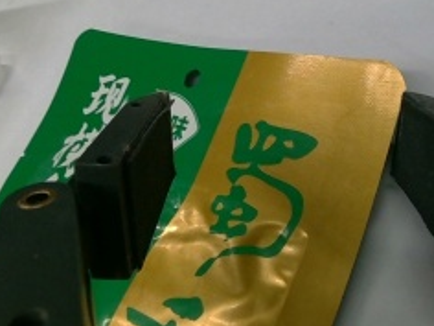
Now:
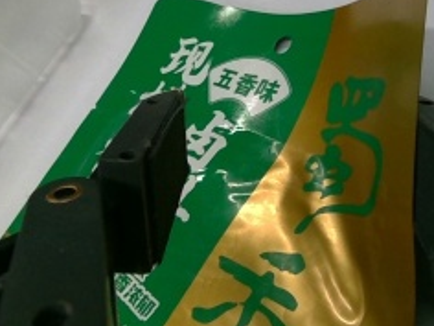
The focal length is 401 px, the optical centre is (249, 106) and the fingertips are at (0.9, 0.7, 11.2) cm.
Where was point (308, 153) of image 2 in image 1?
[213, 193]
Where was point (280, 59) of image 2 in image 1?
[189, 94]
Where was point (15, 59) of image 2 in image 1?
out of view
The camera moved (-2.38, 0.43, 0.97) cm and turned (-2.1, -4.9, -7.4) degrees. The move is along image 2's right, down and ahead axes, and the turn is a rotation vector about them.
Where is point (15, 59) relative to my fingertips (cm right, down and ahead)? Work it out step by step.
Same point in image 1: out of view, so can't triangulate
Estimated depth: about 22.7 cm
Right of the camera = (x - centre x) * depth / focal length = (15 - 249) * 22.7 / 401 = -13.2 cm
Down from the camera = (y - centre y) * depth / focal length = (59 - 106) * 22.7 / 401 = -2.7 cm
Offset = (right, down, depth) - fingertips = (-13.2, -2.7, 22.7) - (0.9, 0.7, 11.2) = (-14.1, -3.4, 11.5) cm
Between the fingers? no
